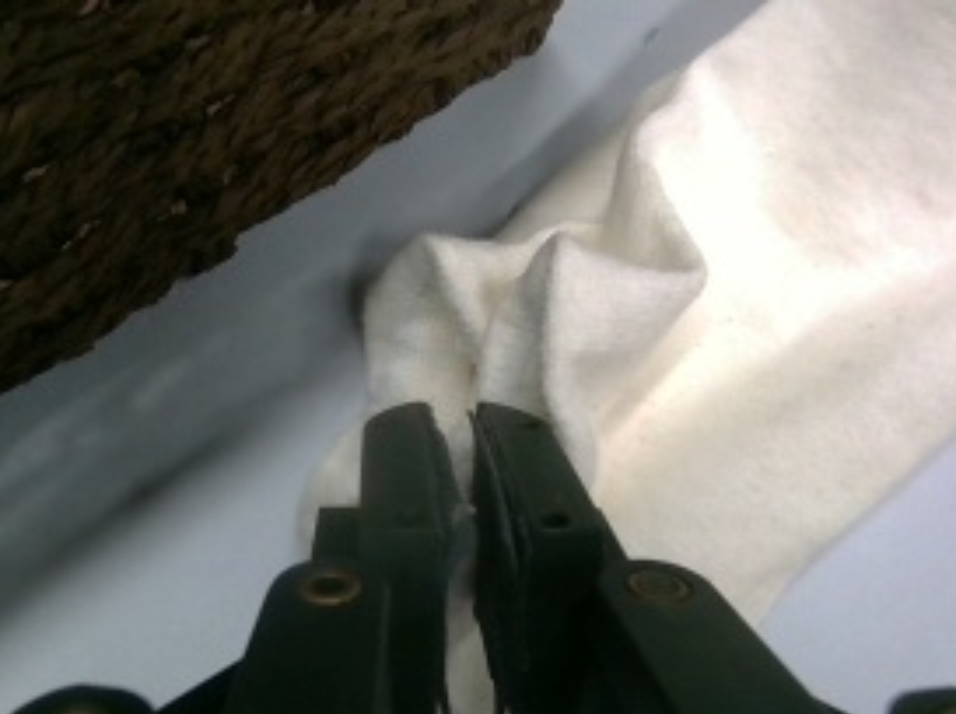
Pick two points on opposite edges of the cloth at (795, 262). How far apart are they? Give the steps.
Real size: about 6.9 cm
Edge pixels: (644, 97), (951, 433)
Size in the image = sqrt((951 - 644)^2 + (433 - 97)^2) = 455 px
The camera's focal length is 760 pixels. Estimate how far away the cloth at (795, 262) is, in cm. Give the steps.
Distance = focal length * real size / size in the image = 760 * 6.9 / 455 = 11.5 cm
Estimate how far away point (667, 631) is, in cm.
6.3
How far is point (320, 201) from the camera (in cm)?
13.9
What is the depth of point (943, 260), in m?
0.114
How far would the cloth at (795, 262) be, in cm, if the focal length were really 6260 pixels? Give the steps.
Distance = focal length * real size / size in the image = 6260 * 6.9 / 455 = 94.9 cm
